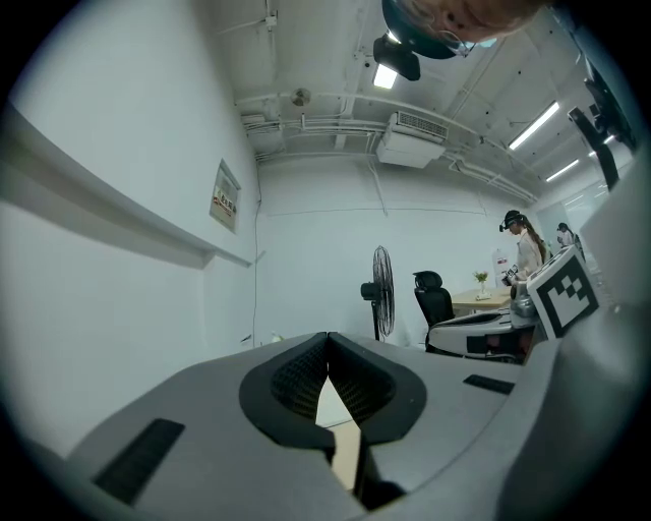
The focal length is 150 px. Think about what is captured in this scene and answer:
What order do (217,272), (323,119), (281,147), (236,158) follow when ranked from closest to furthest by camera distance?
(217,272)
(236,158)
(323,119)
(281,147)

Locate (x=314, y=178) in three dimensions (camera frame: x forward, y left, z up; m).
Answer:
(2.217, 0.161, 1.222)

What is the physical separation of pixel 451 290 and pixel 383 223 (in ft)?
5.150

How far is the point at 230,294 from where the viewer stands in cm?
128.6

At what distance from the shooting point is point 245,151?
1594 mm

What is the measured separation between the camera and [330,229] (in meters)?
2.084

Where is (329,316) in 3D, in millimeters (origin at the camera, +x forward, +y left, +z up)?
(1853, -49, -752)

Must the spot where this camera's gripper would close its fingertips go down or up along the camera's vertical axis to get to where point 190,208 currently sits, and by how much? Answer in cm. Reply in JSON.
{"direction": "up", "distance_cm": 35.9}

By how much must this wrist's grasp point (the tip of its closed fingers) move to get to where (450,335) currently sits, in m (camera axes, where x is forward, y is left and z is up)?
(0.021, -0.130, -0.033)

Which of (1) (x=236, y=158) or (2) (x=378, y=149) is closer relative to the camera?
(1) (x=236, y=158)

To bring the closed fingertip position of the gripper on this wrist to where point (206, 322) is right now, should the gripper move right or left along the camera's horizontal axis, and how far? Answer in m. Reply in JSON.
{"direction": "left", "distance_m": 0.936}

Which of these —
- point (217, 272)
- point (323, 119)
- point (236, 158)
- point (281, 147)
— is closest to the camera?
point (217, 272)

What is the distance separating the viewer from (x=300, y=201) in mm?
2127

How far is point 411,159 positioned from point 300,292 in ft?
8.942

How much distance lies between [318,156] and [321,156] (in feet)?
0.166

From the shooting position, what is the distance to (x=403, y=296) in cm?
197.5

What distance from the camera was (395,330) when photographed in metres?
1.876

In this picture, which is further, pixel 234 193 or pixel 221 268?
pixel 234 193

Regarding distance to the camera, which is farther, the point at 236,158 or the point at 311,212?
the point at 311,212

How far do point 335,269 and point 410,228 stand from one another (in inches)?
53.56

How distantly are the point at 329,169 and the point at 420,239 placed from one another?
6.012ft

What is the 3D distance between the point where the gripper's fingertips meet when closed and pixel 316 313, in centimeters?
186.1

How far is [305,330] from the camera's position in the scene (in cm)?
179.6

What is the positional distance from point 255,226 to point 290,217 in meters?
0.487

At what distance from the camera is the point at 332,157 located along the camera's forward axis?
2.313 meters

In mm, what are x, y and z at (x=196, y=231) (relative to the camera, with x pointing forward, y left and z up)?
(805, 820, 166)

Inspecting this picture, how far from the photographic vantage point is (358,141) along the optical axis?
7.376 feet
